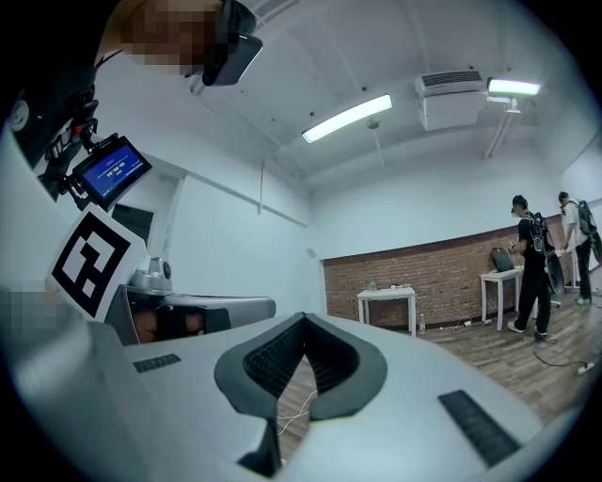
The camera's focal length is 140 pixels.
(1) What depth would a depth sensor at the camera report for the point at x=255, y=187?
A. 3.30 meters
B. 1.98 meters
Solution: B
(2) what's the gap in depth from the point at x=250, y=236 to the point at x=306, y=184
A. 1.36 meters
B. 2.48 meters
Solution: A
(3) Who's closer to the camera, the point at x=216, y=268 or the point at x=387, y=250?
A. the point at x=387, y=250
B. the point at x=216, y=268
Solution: B
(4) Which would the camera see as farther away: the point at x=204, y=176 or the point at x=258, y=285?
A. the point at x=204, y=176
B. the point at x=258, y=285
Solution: B
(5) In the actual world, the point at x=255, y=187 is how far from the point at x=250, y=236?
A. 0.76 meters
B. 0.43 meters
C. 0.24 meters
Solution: A
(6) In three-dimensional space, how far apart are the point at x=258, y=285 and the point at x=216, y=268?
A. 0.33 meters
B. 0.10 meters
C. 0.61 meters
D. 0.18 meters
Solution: C
